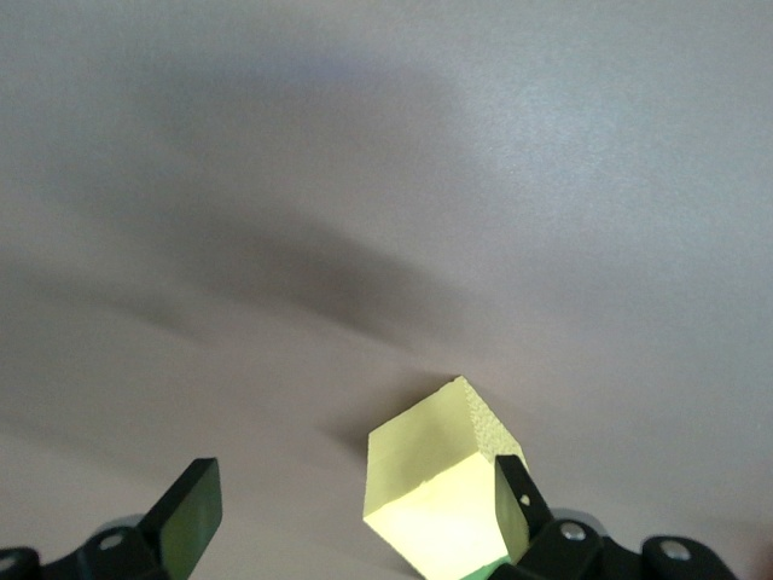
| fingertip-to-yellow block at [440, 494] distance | 0.065 m |
